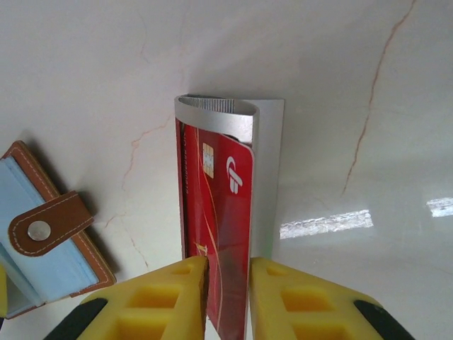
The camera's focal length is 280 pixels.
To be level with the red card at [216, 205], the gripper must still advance 1.0 centimetres.
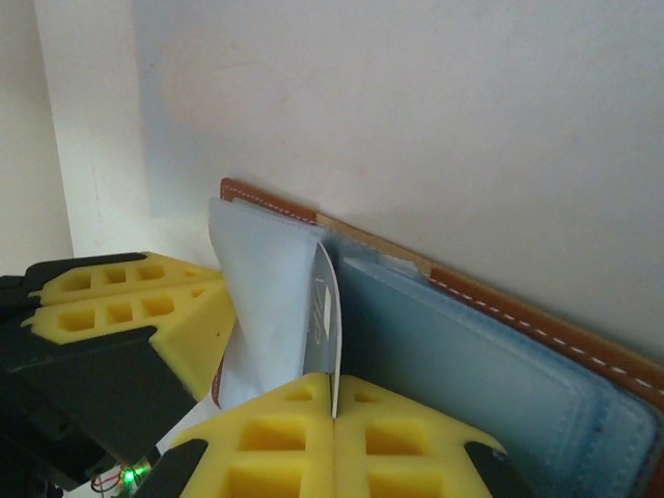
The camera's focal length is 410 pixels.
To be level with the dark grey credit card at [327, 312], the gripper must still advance 2.4 centimetres.
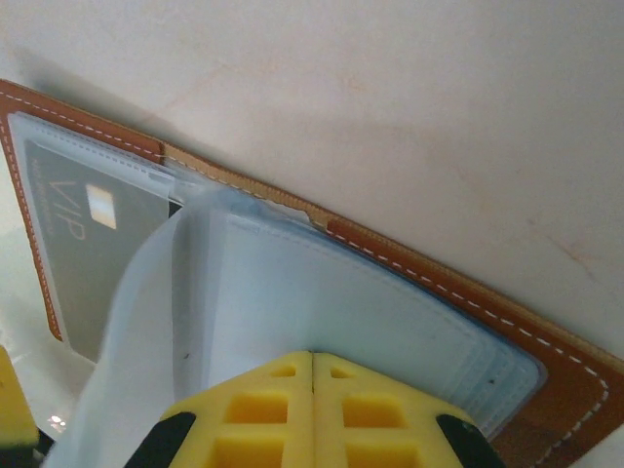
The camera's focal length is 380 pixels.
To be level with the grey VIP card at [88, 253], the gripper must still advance 2.6 centimetres.
